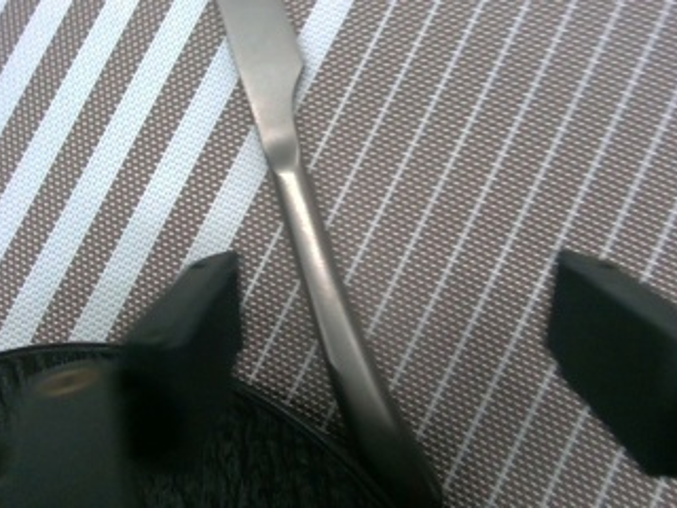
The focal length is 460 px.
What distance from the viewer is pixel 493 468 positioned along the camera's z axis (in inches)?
5.01

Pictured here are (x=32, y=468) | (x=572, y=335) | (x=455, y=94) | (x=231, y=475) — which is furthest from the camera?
(x=455, y=94)

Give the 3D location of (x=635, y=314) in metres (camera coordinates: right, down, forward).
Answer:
(0.045, 0.009, 0.068)

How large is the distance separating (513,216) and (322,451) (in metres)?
0.083

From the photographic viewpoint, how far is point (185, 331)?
6.9 cm

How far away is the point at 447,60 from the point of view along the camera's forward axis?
0.458ft

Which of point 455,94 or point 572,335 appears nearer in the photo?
point 572,335

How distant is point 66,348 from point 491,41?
14.5cm

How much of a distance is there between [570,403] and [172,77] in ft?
0.513

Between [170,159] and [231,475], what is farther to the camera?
[170,159]

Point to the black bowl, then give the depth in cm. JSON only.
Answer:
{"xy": [254, 454], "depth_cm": 11.6}

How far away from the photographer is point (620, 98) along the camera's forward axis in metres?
0.132

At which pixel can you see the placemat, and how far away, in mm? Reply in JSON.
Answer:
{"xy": [540, 136], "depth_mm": 134}

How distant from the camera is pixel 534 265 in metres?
0.130

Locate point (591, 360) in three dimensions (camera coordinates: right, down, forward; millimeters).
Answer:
(44, 19, 79)

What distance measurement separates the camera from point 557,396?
127 mm

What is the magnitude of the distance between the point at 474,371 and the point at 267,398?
59 millimetres

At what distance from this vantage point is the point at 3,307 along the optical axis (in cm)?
15.1

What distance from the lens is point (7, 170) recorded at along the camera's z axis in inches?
6.10
